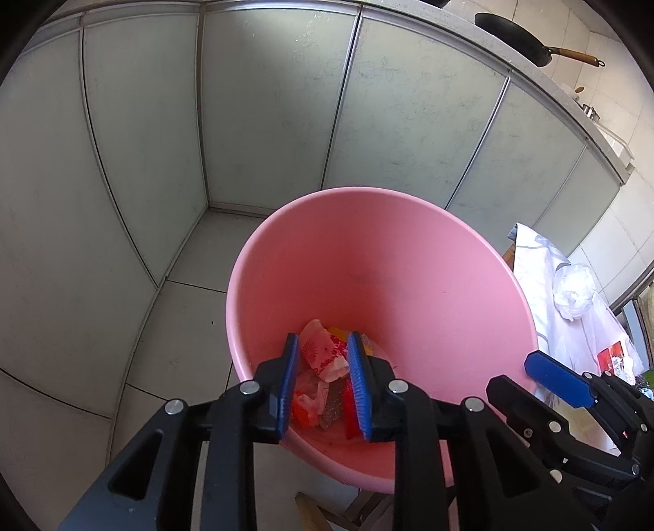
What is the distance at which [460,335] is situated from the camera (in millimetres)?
214

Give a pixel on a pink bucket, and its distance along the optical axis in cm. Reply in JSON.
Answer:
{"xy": [388, 266], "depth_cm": 25.0}

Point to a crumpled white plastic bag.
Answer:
[574, 290]

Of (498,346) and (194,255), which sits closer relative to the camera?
(498,346)

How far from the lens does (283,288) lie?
7.88 inches

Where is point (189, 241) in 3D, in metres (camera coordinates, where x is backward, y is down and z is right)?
(-0.711, -0.114, -0.428)

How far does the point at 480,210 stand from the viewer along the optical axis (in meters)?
0.69

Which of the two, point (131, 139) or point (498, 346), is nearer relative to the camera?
point (498, 346)

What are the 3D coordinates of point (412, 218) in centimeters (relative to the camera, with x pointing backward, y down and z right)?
(-21.3, -5.3, 7.8)

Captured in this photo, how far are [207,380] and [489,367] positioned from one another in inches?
21.83

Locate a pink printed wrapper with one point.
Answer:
[322,355]

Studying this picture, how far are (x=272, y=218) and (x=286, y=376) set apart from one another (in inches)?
3.97

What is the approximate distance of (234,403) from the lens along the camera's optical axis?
0.07 m

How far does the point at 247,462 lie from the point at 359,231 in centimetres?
20.3

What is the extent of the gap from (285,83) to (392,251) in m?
0.51

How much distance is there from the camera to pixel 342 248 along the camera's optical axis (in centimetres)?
23.2

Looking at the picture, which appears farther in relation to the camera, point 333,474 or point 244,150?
point 244,150

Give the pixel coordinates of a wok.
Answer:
(515, 36)

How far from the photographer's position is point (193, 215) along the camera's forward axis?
0.70m

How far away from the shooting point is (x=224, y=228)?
769 mm

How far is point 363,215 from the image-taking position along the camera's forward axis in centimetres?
21.4
